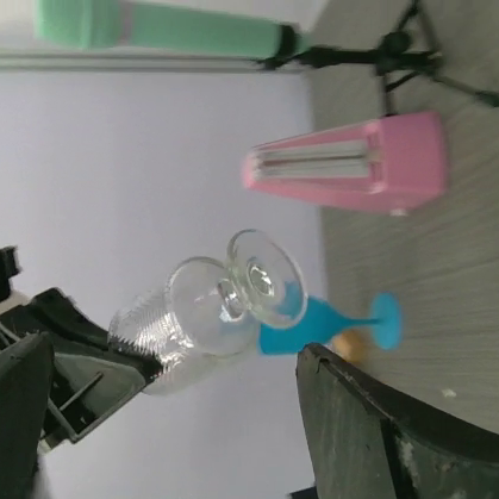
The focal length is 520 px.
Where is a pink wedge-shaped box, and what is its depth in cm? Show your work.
Position in the image: (401, 183)
Opposite edges: (267, 192), (446, 153)
Size in the image = √((446 − 267)² + (192 − 153)²) = 183 px
Actual size ≈ 18.9 cm
Distance from the camera = focal length × actual size / size in the image = 520 × 18.9 / 183 = 53.7 cm
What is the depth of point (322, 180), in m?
0.55
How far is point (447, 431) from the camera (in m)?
0.08
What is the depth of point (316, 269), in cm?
96.9
